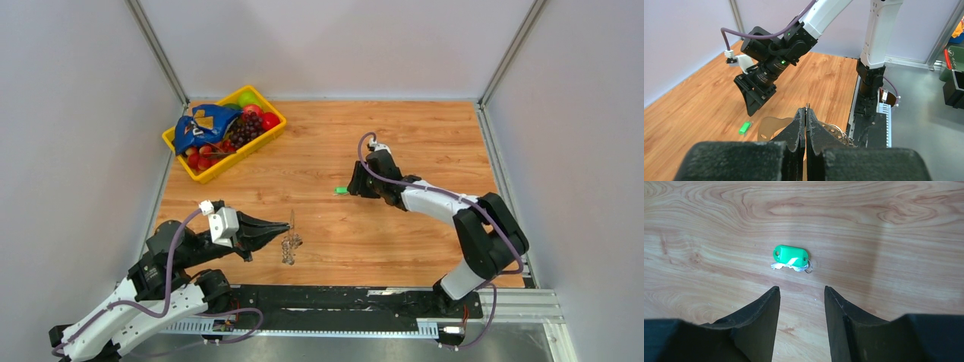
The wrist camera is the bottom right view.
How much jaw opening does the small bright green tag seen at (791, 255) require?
It's about 21 millimetres across.
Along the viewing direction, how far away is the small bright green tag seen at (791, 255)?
Close to 192 millimetres.
